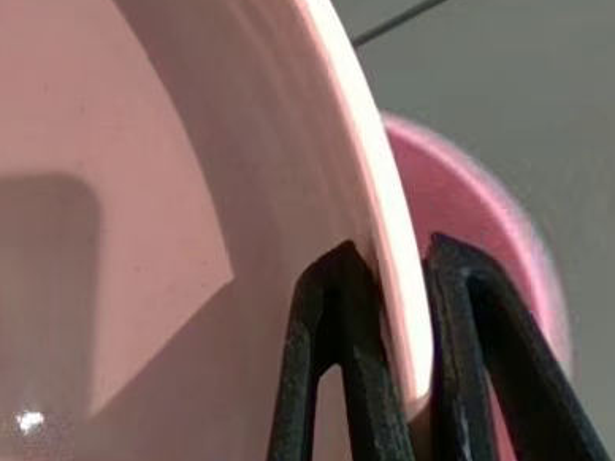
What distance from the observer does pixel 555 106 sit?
36.2 cm

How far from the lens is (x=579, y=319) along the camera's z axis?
362 millimetres

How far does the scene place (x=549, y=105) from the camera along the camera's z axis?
0.36 meters

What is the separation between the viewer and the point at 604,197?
35.1 cm

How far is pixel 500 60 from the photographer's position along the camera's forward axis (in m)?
0.38

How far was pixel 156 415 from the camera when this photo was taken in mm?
158

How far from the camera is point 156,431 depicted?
15.8cm
